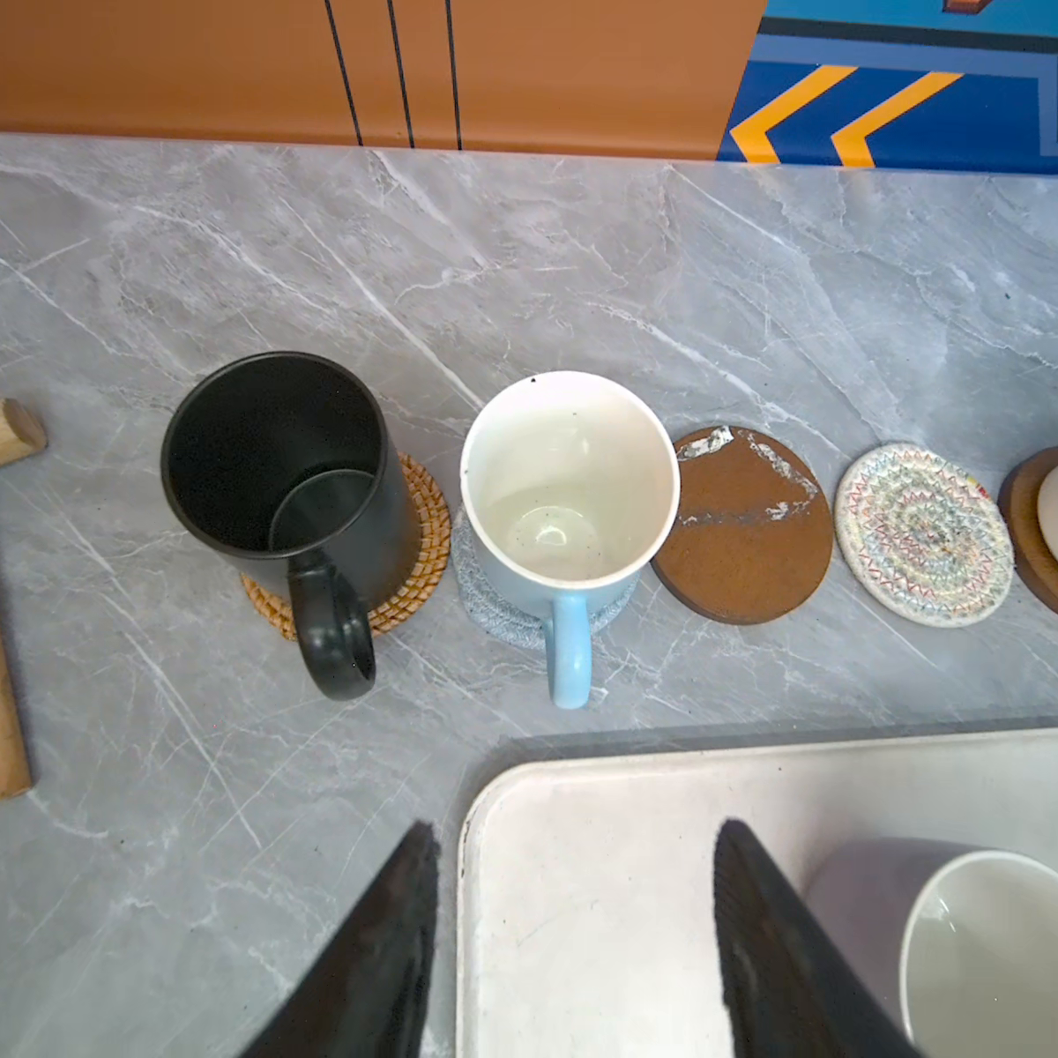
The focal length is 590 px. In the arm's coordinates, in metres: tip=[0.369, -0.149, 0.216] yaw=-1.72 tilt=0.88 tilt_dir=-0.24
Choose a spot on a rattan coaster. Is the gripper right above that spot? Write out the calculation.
Rattan coaster: at (414, 592)
Spot straight below the gripper: (523, 819)
Error right in the picture: about -0.059 m
Error up in the picture: about 0.099 m
Picture right, in the arm's axes = (cos(yaw), sin(yaw)) = (cos(-1.72), sin(-1.72)) = (-0.149, -0.989)
Picture up, in the arm's axes = (-sin(yaw), cos(yaw)) = (0.989, -0.149)
Move = error right * picture right + error up * picture up = -0.059 * (-0.149, -0.989) + 0.099 * (0.989, -0.149) = (0.107, 0.044) m
Target = tip + move = (0.369, -0.149) + (0.107, 0.044) = (0.476, -0.105) m
Length of the move = sqrt(0.107^2 + 0.044^2) = 0.116 m
Lined up (within 0.02 m)? 0.116 >= 0.02, so no
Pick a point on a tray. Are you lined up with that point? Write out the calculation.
Tray: at (584, 846)
Spot straight below the gripper: (523, 819)
Error right in the picture: about 0.029 m
Error up in the picture: about -0.011 m
Picture right, in the arm's axes = (cos(yaw), sin(yaw)) = (cos(-1.72), sin(-1.72)) = (-0.149, -0.989)
Picture up, in the arm's axes = (-sin(yaw), cos(yaw)) = (0.989, -0.149)
Move = error right * picture right + error up * picture up = 0.029 * (-0.149, -0.989) + (-0.011) * (0.989, -0.149) = (-0.015, -0.027) m
Target = tip + move = (0.369, -0.149) + (-0.015, -0.027) = (0.354, -0.176) m
Length of the move = sqrt((-0.015)^2 + (-0.027)^2) = 0.031 m
Lined up (within 0.02 m)? 0.031 >= 0.02, so no
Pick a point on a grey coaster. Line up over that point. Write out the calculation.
Grey coaster: at (508, 629)
Spot straight below the gripper: (523, 819)
Error right in the picture: about -0.010 m
Error up in the picture: about 0.082 m
Picture right, in the arm's axes = (cos(yaw), sin(yaw)) = (cos(-1.72), sin(-1.72)) = (-0.149, -0.989)
Picture up, in the arm's axes = (-sin(yaw), cos(yaw)) = (0.989, -0.149)
Move = error right * picture right + error up * picture up = -0.010 * (-0.149, -0.989) + 0.082 * (0.989, -0.149) = (0.083, -0.002) m
Target = tip + move = (0.369, -0.149) + (0.083, -0.002) = (0.452, -0.151) m
Length of the move = sqrt(0.083^2 + (-0.002)^2) = 0.083 m
Lined up before moving (within 0.02 m)? 0.083 >= 0.02, so no
